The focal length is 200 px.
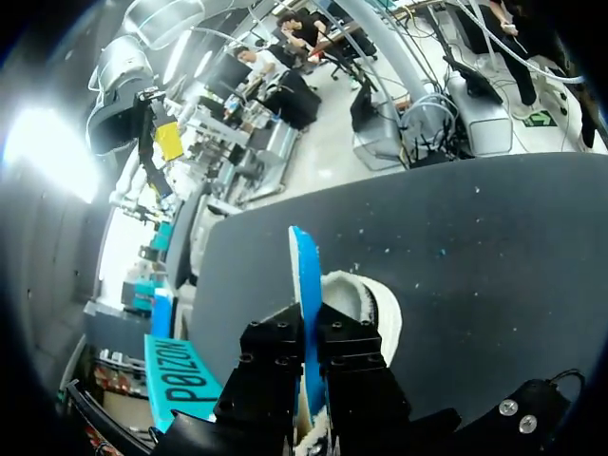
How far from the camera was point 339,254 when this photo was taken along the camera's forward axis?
0.22 m

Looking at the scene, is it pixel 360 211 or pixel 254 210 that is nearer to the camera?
pixel 360 211

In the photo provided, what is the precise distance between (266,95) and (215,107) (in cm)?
62.4

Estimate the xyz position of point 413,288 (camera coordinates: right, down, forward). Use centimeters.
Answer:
(8.7, 4.6, 14.8)

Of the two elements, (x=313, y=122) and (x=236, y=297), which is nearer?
(x=236, y=297)

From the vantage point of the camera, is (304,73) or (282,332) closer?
(282,332)

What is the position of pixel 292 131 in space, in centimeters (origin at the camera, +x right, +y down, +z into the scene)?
(-18.2, -105.7, 189.8)

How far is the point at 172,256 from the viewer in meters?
1.32

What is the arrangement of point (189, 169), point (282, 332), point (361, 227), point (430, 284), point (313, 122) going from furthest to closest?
point (189, 169) > point (313, 122) > point (361, 227) > point (430, 284) > point (282, 332)

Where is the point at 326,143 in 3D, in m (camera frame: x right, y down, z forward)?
(0.143, -0.770, 1.611)

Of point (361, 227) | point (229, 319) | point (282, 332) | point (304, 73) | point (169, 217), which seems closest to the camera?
point (282, 332)

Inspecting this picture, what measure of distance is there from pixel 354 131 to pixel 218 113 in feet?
5.76

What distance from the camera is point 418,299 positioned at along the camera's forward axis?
0.464 feet

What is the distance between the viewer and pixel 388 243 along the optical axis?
180 mm

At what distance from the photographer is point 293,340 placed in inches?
2.88

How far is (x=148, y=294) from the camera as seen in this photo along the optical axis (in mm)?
1250

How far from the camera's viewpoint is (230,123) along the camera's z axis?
74.24 inches

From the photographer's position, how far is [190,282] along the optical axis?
3.468 ft

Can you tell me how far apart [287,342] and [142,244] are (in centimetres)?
422.9

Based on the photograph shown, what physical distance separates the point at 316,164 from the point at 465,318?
161.6 cm

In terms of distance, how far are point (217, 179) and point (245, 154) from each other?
0.99 metres

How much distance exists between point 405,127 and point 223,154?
141.43 inches

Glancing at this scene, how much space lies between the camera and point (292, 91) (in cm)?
160.9
